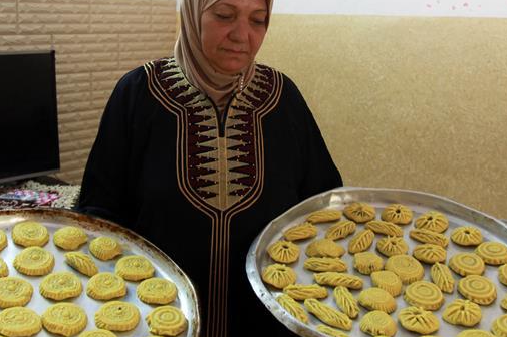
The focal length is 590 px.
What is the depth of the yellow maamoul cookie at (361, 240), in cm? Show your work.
Endpoints: (349, 253), (373, 232)
Physical size ≈ 7.5 cm
Apparent size = sqrt((373 - 349)^2 + (253 - 232)^2) = 32 px
Depth = focal length * physical size / apparent size = 590 * 7.5 / 32 = 138.3 cm
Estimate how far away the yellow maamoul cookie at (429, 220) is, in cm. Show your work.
Endpoints: (415, 218), (448, 226)
Physical size ≈ 8.4 cm
Apparent size = sqrt((448 - 415)^2 + (226 - 218)^2) = 34 px
Depth = focal length * physical size / apparent size = 590 * 8.4 / 34 = 145.8 cm
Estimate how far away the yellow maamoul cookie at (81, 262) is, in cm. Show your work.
Endpoints: (66, 252), (97, 272)
Physical size ≈ 8.0 cm
Apparent size = sqrt((97 - 66)^2 + (272 - 252)^2) = 37 px
Depth = focal length * physical size / apparent size = 590 * 8.0 / 37 = 127.6 cm
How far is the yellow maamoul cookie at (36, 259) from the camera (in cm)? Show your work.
Endpoints: (13, 261), (54, 261)
Physical size ≈ 8.9 cm
Apparent size = 54 - 13 = 41 px
Depth = focal length * physical size / apparent size = 590 * 8.9 / 41 = 128.1 cm
